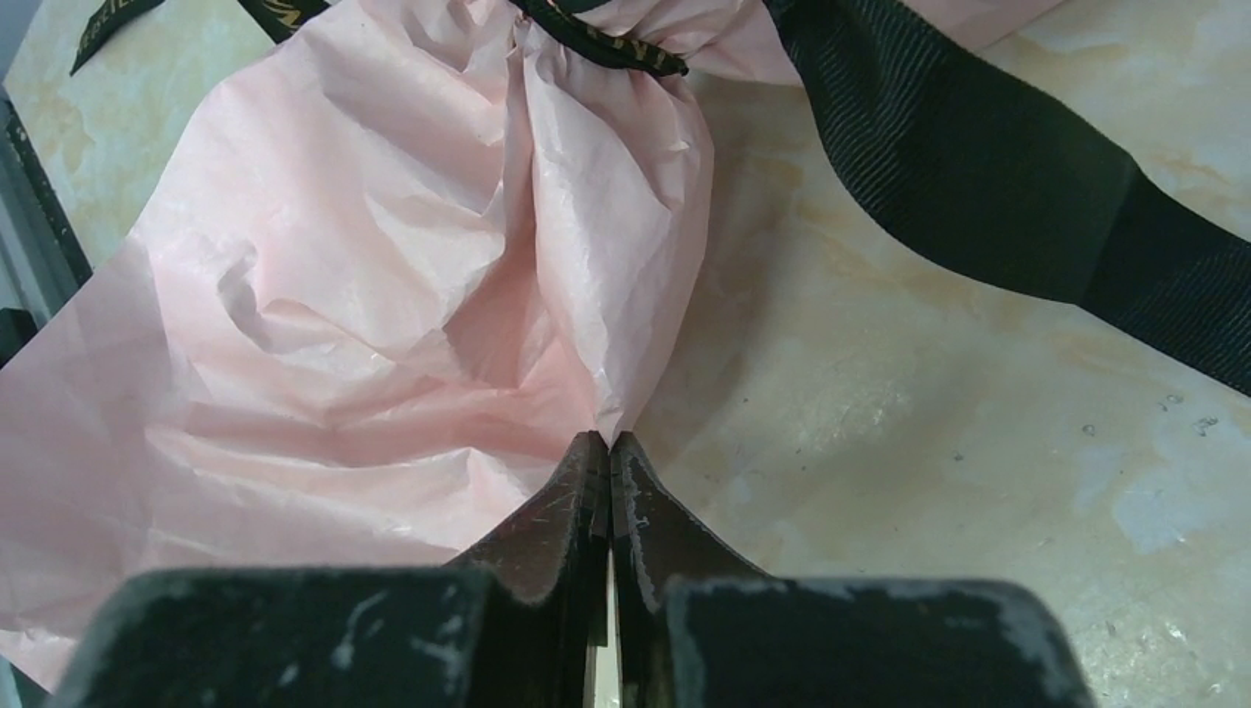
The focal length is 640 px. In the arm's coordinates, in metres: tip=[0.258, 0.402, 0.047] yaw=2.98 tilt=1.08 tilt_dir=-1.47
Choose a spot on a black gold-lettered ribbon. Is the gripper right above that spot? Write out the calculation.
Black gold-lettered ribbon: pixel (987, 177)
Going straight down, the gripper lands at: (662, 448)
Error right in the picture ~ 0.084 m
Error up in the picture ~ 0.060 m
Picture right, in the arm's axes = (cos(yaw), sin(yaw)) = (cos(2.98), sin(2.98)) = (-0.987, 0.161)
Picture up, in the arm's axes = (-sin(yaw), cos(yaw)) = (-0.161, -0.987)
Move = error right * picture right + error up * picture up = 0.084 * (-0.987, 0.161) + 0.060 * (-0.161, -0.987) = (-0.093, -0.046) m
Goal = tip + move = (0.258, 0.402) + (-0.093, -0.046) = (0.165, 0.356) m
Length of the move = sqrt((-0.093)**2 + (-0.046)**2) = 0.104 m
Lined up (within 0.02 m)? 0.104 >= 0.02, so no
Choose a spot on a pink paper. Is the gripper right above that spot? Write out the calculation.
Pink paper: pixel (384, 303)
Going straight down, the gripper lands at: (662, 448)
Error right in the picture ~ -0.041 m
Error up in the picture ~ 0.032 m
Picture right, in the arm's axes = (cos(yaw), sin(yaw)) = (cos(2.98), sin(2.98)) = (-0.987, 0.161)
Picture up, in the arm's axes = (-sin(yaw), cos(yaw)) = (-0.161, -0.987)
Move = error right * picture right + error up * picture up = -0.041 * (-0.987, 0.161) + 0.032 * (-0.161, -0.987) = (0.035, -0.038) m
Goal = tip + move = (0.258, 0.402) + (0.035, -0.038) = (0.293, 0.364) m
Length of the move = sqrt(0.035**2 + (-0.038)**2) = 0.052 m
Lined up (within 0.02 m)? 0.052 >= 0.02, so no
